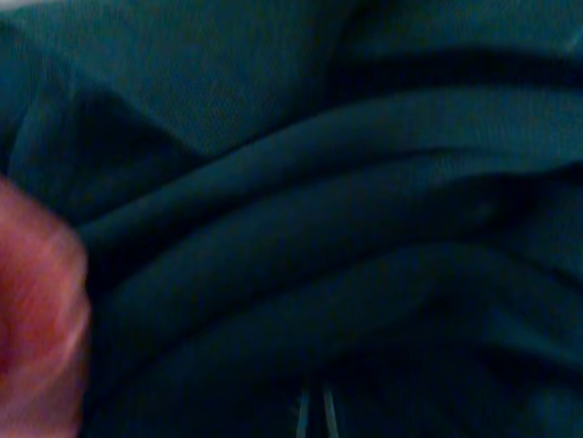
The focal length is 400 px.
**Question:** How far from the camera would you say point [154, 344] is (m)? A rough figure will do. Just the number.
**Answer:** 0.10

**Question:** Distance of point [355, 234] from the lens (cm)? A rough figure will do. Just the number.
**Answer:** 9

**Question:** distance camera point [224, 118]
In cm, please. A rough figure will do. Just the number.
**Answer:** 10

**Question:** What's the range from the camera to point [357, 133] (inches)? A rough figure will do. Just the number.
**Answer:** 4

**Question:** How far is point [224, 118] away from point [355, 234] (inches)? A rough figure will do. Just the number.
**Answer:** 2

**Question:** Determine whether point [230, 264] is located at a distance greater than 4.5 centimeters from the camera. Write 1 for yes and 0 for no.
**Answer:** 1

